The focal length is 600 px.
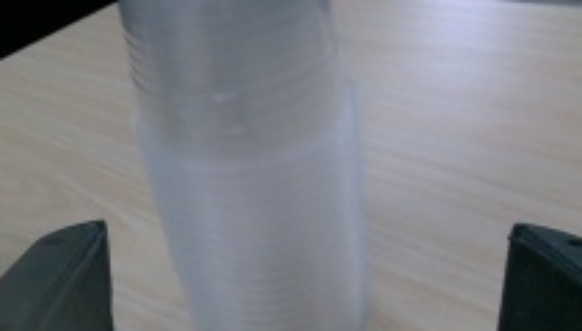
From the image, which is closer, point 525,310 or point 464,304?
point 525,310

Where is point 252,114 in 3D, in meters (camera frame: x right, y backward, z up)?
(-0.010, -0.151, 0.012)

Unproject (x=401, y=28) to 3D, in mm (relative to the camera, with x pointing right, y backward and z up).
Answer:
(82, -468, 101)

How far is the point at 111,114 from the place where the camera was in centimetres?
40.9

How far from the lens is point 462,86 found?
0.38m

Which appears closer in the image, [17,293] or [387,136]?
[17,293]

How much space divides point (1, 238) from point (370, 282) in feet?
0.64

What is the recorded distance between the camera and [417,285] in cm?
24.8

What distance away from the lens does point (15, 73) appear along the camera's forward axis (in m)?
0.49

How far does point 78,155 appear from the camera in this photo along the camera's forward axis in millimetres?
368

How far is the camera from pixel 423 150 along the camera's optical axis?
33.0 cm

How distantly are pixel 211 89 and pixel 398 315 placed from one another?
13.1 centimetres

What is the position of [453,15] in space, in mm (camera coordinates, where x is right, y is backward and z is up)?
(123, -478, 113)

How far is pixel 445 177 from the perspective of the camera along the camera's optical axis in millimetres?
307

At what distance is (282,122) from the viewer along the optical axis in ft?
0.51

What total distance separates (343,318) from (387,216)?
3.79 inches

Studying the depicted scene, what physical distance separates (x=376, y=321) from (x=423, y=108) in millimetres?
168

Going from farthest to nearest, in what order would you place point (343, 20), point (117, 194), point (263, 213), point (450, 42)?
point (343, 20) → point (450, 42) → point (117, 194) → point (263, 213)

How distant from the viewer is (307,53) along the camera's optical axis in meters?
0.15

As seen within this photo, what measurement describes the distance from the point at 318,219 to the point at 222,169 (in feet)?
0.11

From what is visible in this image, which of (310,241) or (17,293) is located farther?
(310,241)

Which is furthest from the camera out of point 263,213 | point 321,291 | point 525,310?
point 321,291

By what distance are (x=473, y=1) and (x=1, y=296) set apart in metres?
0.48
